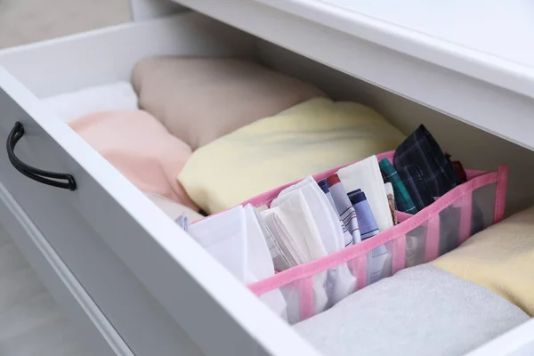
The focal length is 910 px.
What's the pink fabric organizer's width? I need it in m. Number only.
0.111
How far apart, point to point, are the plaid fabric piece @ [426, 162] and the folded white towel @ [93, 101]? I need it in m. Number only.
0.530
